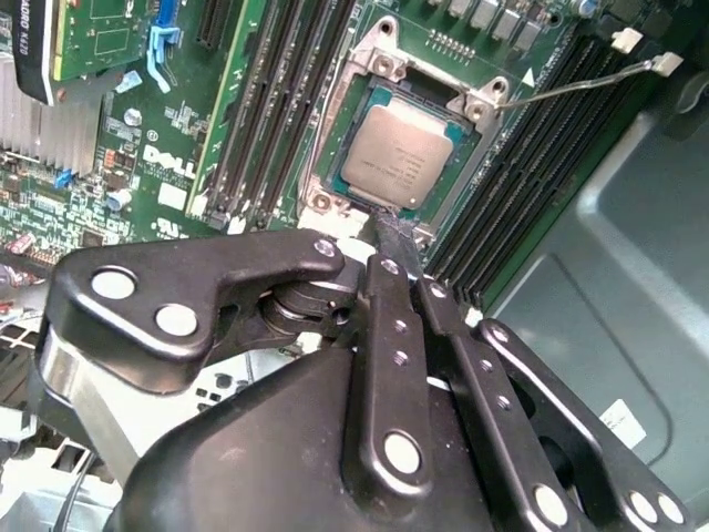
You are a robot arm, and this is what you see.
* **the spot at pixel <214, 214> depth from viewpoint:** 8.3 inches
* **the spot at pixel <585, 77> camera depth:** 7.4 inches
* **distance camera to the spot at pixel <379, 406>:** 2.7 inches
* **depth to the spot at pixel <19, 210>:** 9.2 inches
* **deeper of the spot at pixel <612, 302> and the spot at pixel <48, 394>:** the spot at pixel <612, 302>
